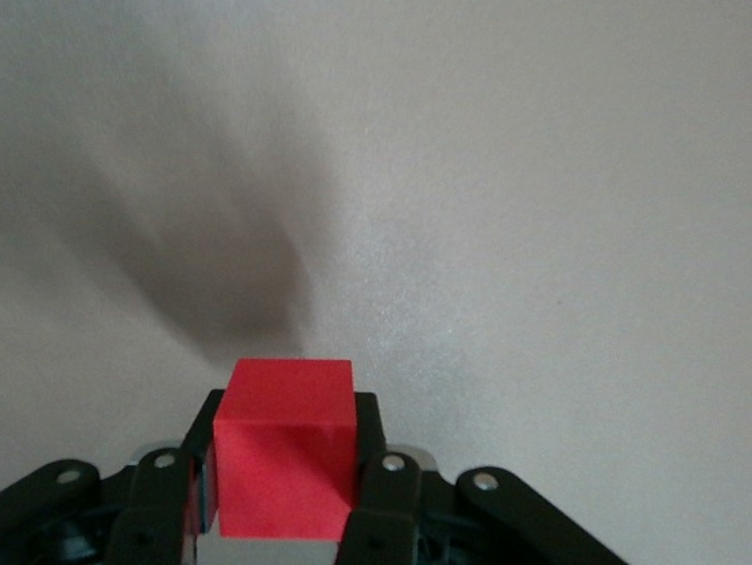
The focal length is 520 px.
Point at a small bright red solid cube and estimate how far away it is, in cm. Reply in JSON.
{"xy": [286, 417], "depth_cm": 13.1}
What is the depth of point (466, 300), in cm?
21.3
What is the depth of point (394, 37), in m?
0.186
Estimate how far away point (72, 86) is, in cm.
17.7
